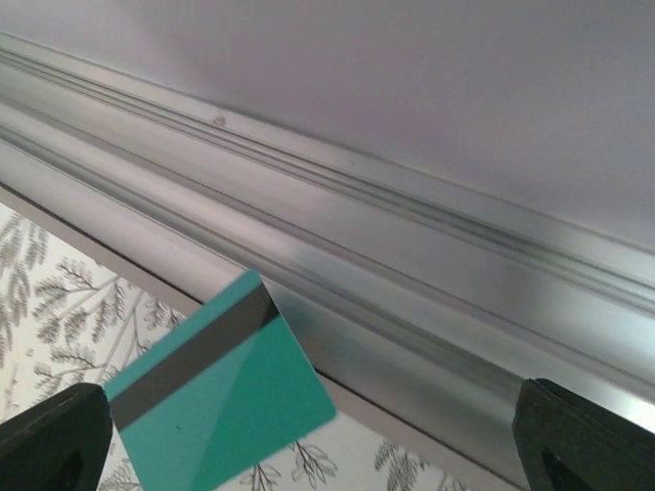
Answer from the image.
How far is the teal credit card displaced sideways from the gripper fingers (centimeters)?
Left 3.2 centimetres
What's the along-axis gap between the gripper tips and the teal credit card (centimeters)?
4.0 centimetres
